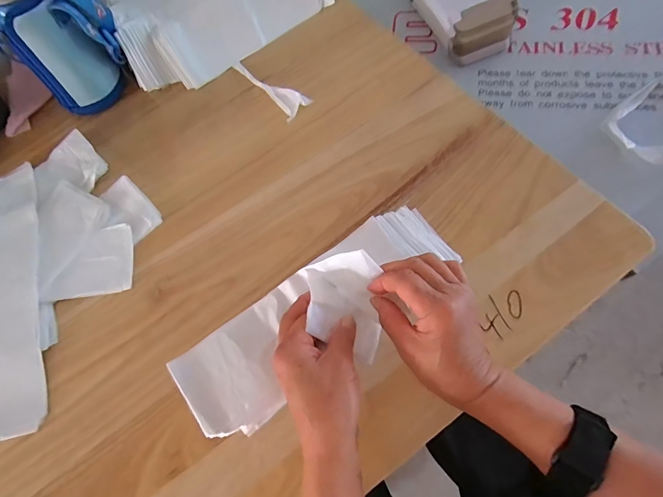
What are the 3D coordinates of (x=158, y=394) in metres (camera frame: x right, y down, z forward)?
(-0.176, 0.149, 0.380)

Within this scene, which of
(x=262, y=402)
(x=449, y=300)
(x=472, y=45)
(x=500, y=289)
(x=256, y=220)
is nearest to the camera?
(x=449, y=300)

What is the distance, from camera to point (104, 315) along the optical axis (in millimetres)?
408

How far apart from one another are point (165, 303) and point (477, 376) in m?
0.320

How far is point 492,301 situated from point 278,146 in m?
0.307

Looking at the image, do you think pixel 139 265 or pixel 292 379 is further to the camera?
pixel 139 265

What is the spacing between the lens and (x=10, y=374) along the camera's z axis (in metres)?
0.378

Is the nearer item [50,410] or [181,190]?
[50,410]

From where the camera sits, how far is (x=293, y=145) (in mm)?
482

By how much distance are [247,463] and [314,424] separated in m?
0.127

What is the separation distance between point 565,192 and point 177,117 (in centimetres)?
49.2

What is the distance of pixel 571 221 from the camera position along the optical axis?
1.393ft

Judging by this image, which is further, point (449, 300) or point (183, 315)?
point (183, 315)

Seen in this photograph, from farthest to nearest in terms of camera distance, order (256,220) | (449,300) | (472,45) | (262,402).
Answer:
(472,45), (256,220), (262,402), (449,300)

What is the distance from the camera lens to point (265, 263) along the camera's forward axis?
1.414 feet

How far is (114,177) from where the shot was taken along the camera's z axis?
475mm

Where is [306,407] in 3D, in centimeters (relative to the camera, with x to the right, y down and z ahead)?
(-1.9, 11.6, 27.9)

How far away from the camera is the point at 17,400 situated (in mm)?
372

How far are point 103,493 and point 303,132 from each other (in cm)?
44.3

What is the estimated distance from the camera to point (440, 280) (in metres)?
0.315

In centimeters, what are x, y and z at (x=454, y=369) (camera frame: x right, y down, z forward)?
(9.1, 9.0, 29.1)

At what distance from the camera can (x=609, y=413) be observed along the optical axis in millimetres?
786

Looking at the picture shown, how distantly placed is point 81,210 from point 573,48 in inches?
28.31
